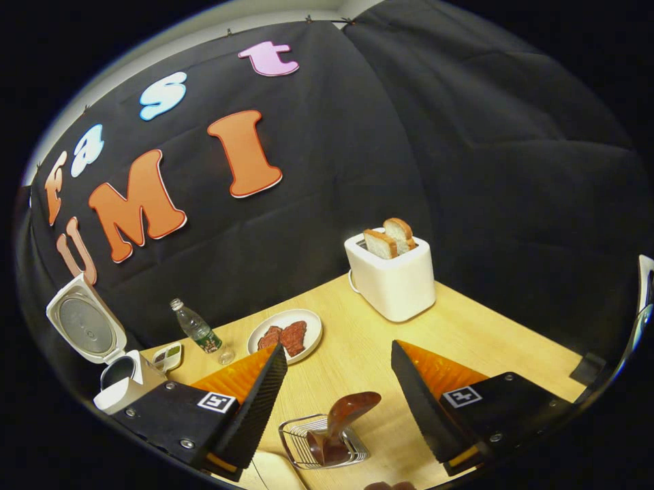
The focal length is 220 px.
In this picture, how far from the camera is the spot at pixel (178, 126) (mm)? Reply in plain English.
Its depth is about 456 millimeters.
At what distance from the camera does the table at (474, 341) appear (mm)? Reply in plain English.
It's 266 millimeters away.
How long would a straight line from the spot at pixel (206, 392) to the bottle at (195, 331) be (mm)? Reply in plain English.
Just about 435 millimeters.
Distance from camera: which is greater, the small dish at (168, 355) or the bottle at (195, 331)? Reply in plain English.
Probably the small dish.
How far does the spot at pixel (185, 153) lie from the point of view of this shot (mm)? Reply in plain English.
Estimated at 495 millimeters.
Is the toaster at (389, 283) more distant from the camera than 160 millimeters?
yes
For this image, determine the depth of the spot at pixel (254, 380). (Unit: mm) Reply in plain English.
The spot at pixel (254, 380) sits about 90 millimeters away.
farther from camera: the spot at pixel (422, 167) or the spot at pixel (182, 211)? Reply in plain English.
Probably the spot at pixel (422, 167).
